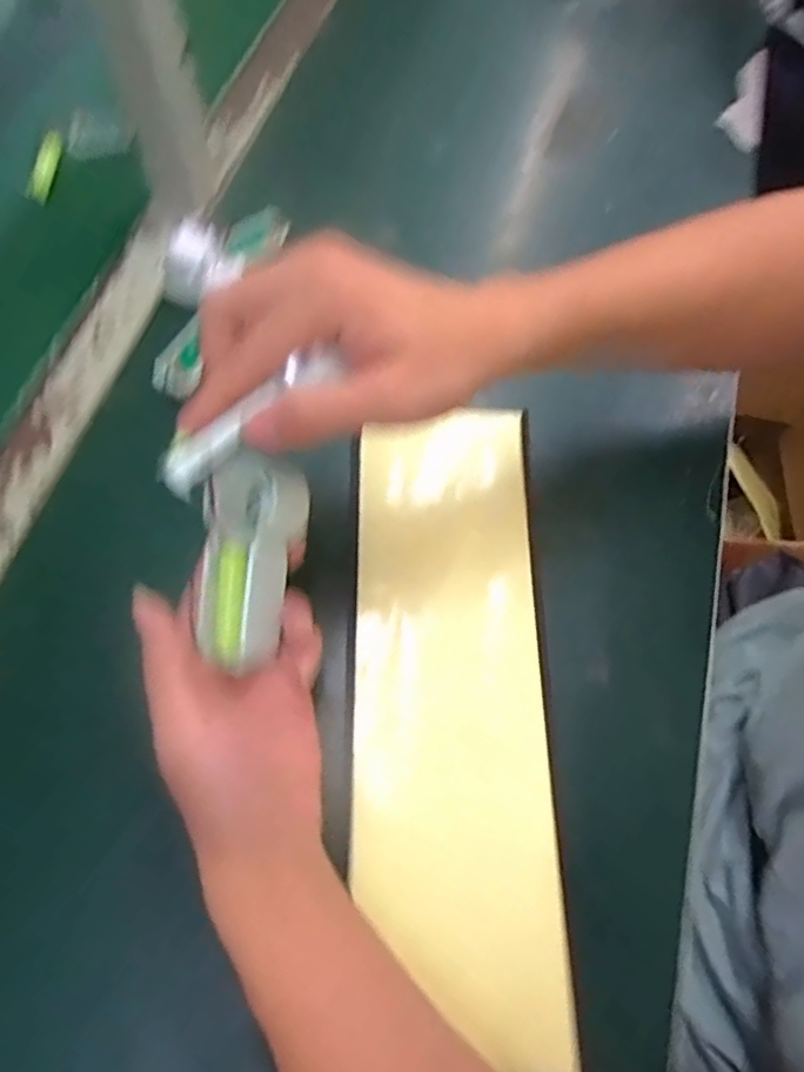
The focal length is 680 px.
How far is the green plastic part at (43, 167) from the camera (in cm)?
53.5
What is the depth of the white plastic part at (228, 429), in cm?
28.3
